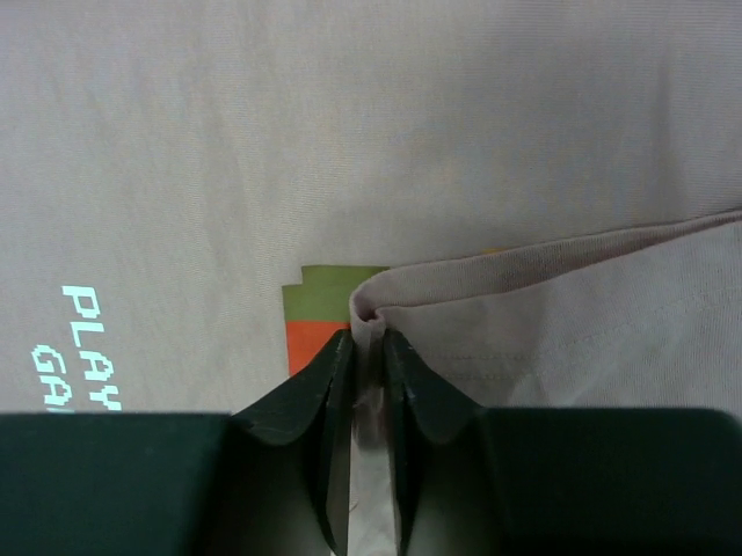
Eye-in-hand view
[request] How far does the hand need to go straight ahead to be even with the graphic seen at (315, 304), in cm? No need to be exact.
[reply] About 1 centimeter, forward only.
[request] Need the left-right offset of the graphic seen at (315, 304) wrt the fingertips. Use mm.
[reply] From here, 17 millimeters to the left.
